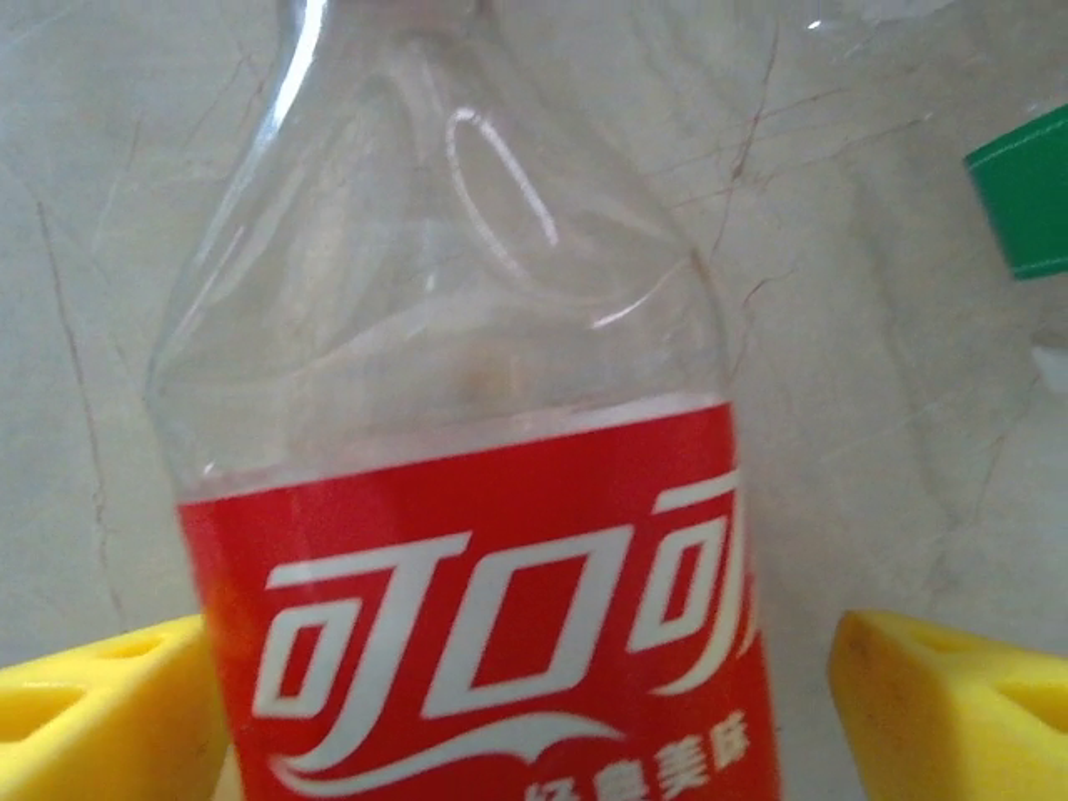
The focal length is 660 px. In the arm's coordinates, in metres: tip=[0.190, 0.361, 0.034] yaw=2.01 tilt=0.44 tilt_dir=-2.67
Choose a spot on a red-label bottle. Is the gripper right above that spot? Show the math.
Red-label bottle: at (484, 651)
Where the gripper would land: (536, 650)
Offset right in the picture: about -0.004 m
Offset up in the picture: about 0.014 m
Picture right, in the arm's axes = (cos(yaw), sin(yaw)) = (cos(2.01), sin(2.01)) = (-0.425, 0.905)
Picture up, in the arm's axes = (-sin(yaw), cos(yaw)) = (-0.905, -0.425)
Move = offset right * picture right + offset up * picture up = -0.004 * (-0.425, 0.905) + 0.014 * (-0.905, -0.425) = (-0.011, -0.010) m
Goal = tip + move = (0.190, 0.361) + (-0.011, -0.010) = (0.179, 0.351) m
Length of the move = sqrt((-0.011)^2 + (-0.010)^2) = 0.015 m
Lined up (within 0.02 m)? 0.015 < 0.02, so yes
